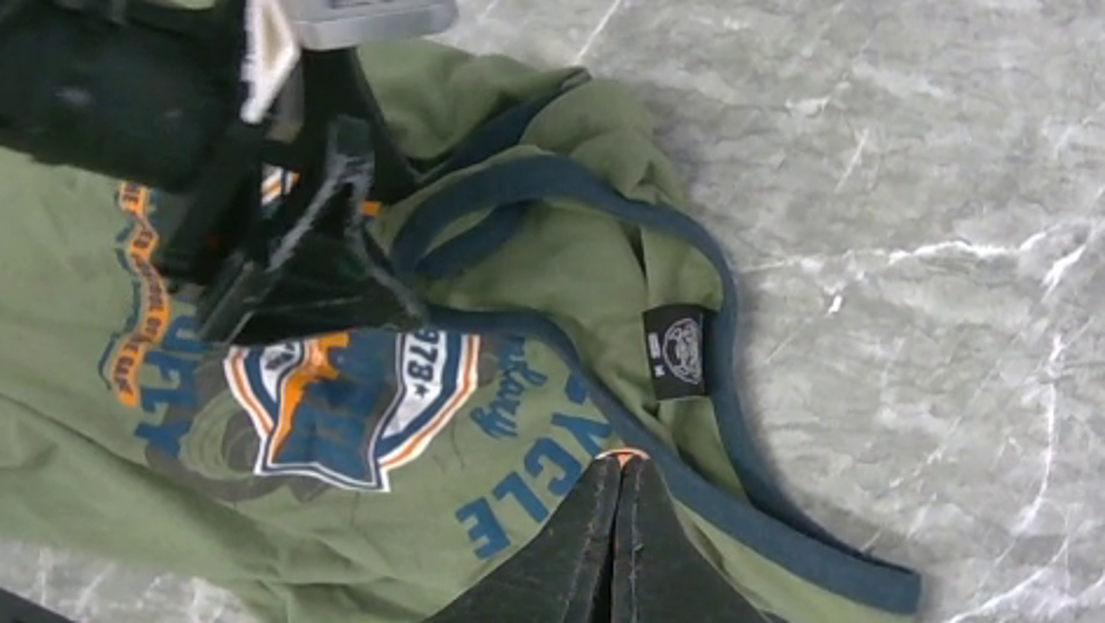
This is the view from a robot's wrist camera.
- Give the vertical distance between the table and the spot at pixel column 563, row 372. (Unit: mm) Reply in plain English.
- Its height is 18mm.
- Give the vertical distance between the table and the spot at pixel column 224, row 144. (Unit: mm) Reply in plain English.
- It's 156mm up.
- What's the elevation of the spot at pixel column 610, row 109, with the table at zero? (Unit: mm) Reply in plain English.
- It's 30mm up.
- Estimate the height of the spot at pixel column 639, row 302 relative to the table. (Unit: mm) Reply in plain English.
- Its height is 16mm.
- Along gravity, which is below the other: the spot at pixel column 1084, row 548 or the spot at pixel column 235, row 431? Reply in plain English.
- It's the spot at pixel column 1084, row 548.
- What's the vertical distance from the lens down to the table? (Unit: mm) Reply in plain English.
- The camera is at 399mm.
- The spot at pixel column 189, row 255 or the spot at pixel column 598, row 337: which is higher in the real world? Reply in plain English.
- It's the spot at pixel column 189, row 255.
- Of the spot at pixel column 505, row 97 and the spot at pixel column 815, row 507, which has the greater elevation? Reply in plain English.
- The spot at pixel column 505, row 97 is higher.
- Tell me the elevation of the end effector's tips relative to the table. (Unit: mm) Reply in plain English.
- I'd estimate 255mm.
